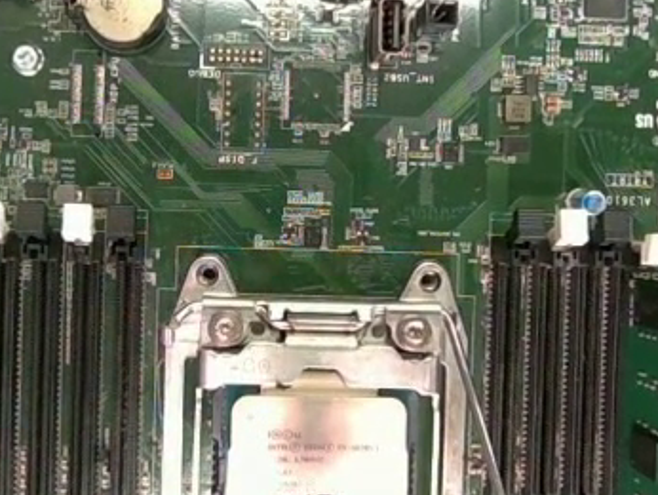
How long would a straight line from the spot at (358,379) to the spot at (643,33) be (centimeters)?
~12 cm

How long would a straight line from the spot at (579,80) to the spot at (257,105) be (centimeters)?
~8 cm

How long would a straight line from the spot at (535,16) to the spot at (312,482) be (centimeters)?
~13 cm

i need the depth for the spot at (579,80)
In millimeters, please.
~197 mm

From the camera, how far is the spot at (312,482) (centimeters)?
~18 cm

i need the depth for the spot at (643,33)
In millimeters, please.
~199 mm

